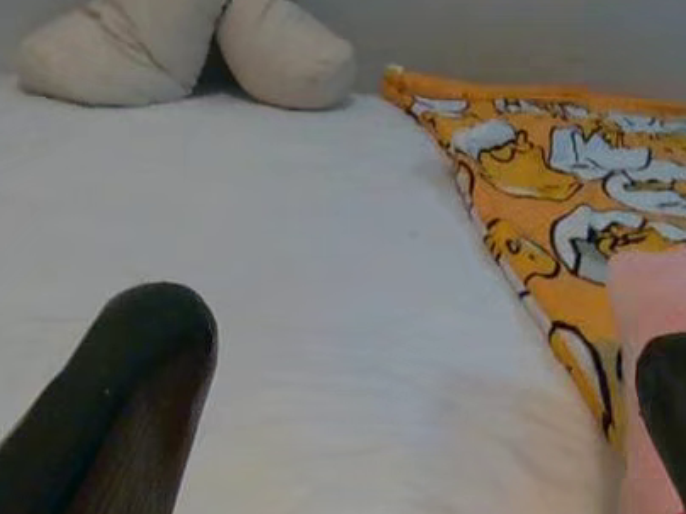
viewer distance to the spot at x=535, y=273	0.560 meters
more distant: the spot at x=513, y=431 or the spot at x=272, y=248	the spot at x=272, y=248
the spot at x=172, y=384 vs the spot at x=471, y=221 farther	the spot at x=471, y=221
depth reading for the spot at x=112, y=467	0.068 meters
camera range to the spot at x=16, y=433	0.067 meters
